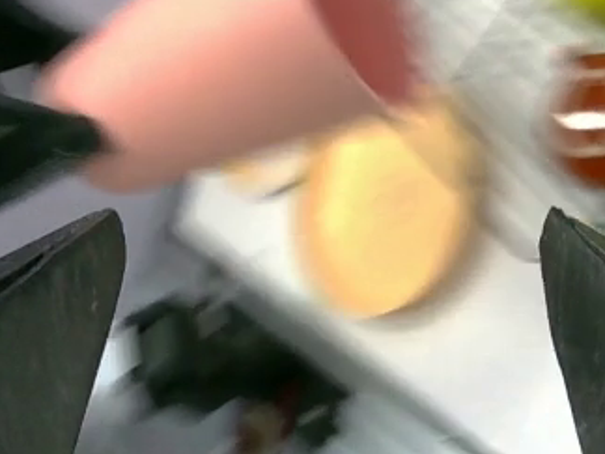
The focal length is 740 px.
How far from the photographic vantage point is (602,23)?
1.435 ft

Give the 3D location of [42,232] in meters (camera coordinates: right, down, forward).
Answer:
(-0.290, 0.004, 0.849)

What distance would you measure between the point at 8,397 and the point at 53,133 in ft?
0.555

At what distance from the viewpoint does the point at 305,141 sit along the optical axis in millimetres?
243

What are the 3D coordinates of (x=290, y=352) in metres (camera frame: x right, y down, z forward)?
(-0.010, 0.110, 0.678)

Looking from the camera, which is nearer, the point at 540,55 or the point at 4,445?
the point at 4,445

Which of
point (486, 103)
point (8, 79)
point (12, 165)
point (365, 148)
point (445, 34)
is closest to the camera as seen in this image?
point (12, 165)

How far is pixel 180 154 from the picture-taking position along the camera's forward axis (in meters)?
0.255

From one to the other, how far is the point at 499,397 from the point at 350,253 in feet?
0.621

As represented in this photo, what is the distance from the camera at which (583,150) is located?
1.271 feet

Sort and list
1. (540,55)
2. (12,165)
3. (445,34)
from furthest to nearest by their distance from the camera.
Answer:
(445,34)
(540,55)
(12,165)

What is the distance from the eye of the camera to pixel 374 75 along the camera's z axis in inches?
9.09

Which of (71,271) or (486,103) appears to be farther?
(486,103)

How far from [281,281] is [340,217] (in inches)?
4.38

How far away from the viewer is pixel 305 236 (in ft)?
2.185

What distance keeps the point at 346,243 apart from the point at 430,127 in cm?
13.0

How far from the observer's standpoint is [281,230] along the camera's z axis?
2.467ft

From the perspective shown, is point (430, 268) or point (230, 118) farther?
point (430, 268)

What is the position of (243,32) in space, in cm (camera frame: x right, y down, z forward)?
(-1.7, -5.7, 21.3)

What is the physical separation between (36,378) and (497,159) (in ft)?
1.532

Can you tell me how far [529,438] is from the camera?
49.0cm

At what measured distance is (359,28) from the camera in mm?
237

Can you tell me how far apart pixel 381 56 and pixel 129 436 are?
0.759 m
